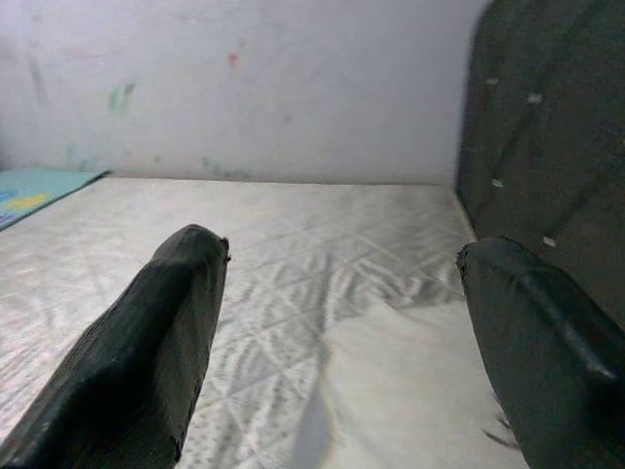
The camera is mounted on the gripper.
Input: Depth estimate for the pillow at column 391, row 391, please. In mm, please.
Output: Approx. 371 mm
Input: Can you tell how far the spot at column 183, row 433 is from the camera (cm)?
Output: Approx. 7.5 cm
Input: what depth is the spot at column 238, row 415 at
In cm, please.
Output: Approx. 54.8 cm
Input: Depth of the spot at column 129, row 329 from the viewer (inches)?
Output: Approx. 2.4 in
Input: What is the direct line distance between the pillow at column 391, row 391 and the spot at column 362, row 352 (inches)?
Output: Approx. 2.6 in
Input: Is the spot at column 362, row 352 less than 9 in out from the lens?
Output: No
